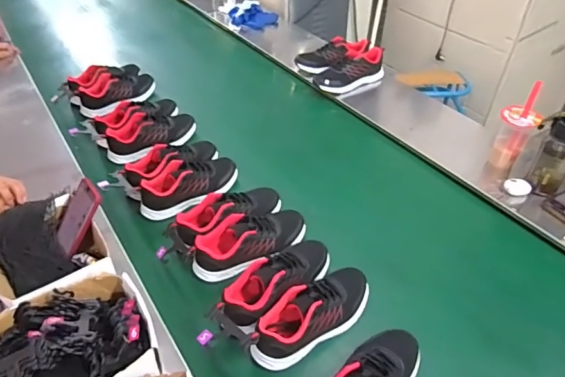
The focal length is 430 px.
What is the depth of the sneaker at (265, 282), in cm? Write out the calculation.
Opposite edges: (219, 322), (322, 243)
Physical size across the view ≈ 24.6 cm
Apparent size = √((322 − 219)² + (322 − 243)²) = 130 px
Distance from the camera = focal length × physical size / apparent size = 430 × 24.6 / 130 = 81.4 cm
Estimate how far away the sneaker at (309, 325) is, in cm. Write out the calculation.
Opposite edges: (250, 355), (366, 279)
Physical size across the view ≈ 25.1 cm
Apparent size = √((366 − 250)² + (355 − 279)²) = 139 px
Distance from the camera = focal length × physical size / apparent size = 430 × 25.1 / 139 = 77.6 cm
